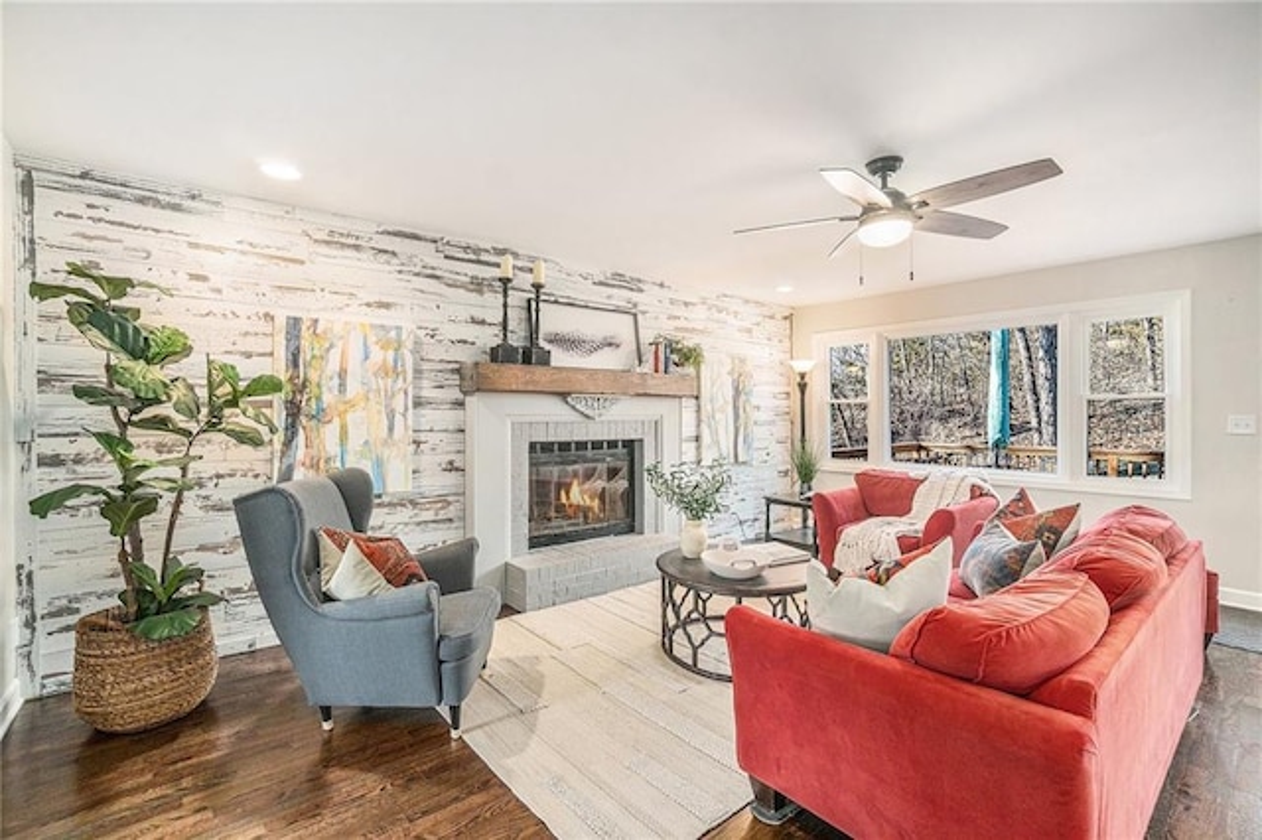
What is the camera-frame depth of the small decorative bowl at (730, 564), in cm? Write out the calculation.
Edges: (702, 562), (767, 562)
True size across the view ≈ 32.5 cm
Size in pixels = 767 − 702 = 65 px
Focal length ≈ 600 px
Depth = focal length × true size ÷ size in pixels = 600 × 32.5 ÷ 65 = 300.0 cm
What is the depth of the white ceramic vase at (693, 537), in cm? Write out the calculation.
Edges: (693, 520), (693, 559)
True size across the view ≈ 21.8 cm
Size in pixels = 559 − 520 = 39 px
Depth = focal length × true size ÷ size in pixels = 600 × 21.8 ÷ 39 = 335.4 cm
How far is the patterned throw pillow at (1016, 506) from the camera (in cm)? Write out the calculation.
Edges: (992, 521), (1025, 489)
True size across the view ≈ 23.8 cm
Size in pixels = √((1025 − 992)² + (521 − 489)²) = 46 px
Depth = focal length × true size ÷ size in pixels = 600 × 23.8 ÷ 46 = 310.4 cm
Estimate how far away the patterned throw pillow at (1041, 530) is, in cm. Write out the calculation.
Edges: (1002, 523), (1080, 505)
True size across the view ≈ 35.1 cm
Size in pixels = √((1080 − 1002)² + (523 − 505)²) = 80 px
Depth = focal length × true size ÷ size in pixels = 600 × 35.1 ÷ 80 = 263.2 cm
